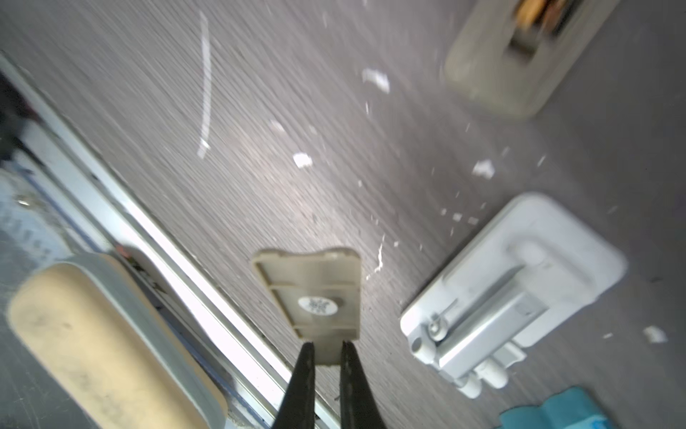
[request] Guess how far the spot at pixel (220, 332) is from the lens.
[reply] 8.0 in.
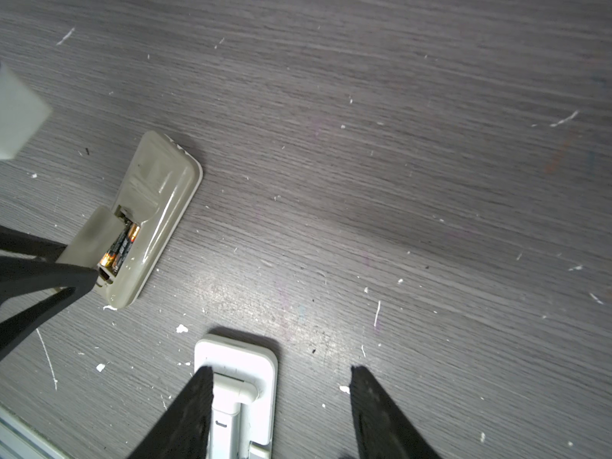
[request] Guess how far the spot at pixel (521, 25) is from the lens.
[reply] 5.6 in.
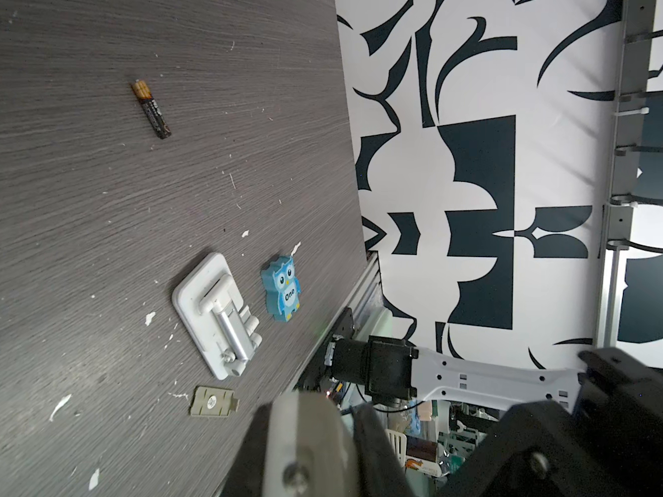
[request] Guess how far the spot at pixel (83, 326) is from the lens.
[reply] 8.7 in.
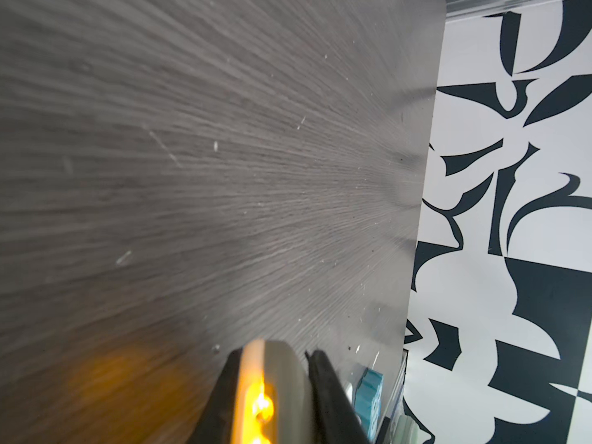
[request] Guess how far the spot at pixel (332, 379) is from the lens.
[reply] 3.2 in.
